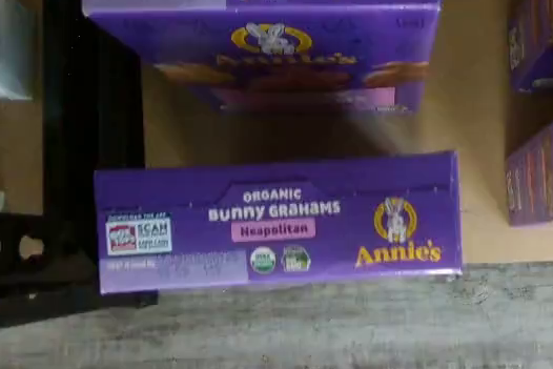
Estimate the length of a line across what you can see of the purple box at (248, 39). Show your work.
Actual size ≈ 13.3 cm
Edge pixels: (121, 39), (433, 39)
Size in the image = 433 − 121 = 312 px
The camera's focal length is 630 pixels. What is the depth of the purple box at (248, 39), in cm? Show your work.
Depth = focal length × actual size / size in the image = 630 × 13.3 / 312 = 26.9 cm
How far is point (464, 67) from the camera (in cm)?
43.0
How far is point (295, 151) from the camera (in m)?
0.439
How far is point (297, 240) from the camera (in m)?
0.233
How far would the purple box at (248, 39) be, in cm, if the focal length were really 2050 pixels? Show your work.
Depth = focal length × actual size / size in the image = 2050 × 13.3 / 312 = 87.4 cm
